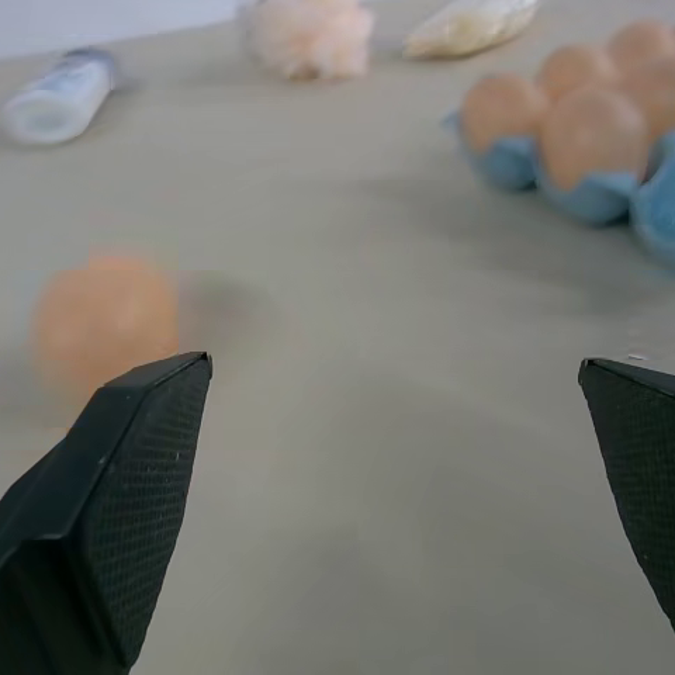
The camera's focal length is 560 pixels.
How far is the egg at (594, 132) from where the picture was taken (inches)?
8.5 inches

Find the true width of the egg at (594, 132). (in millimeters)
43 millimeters

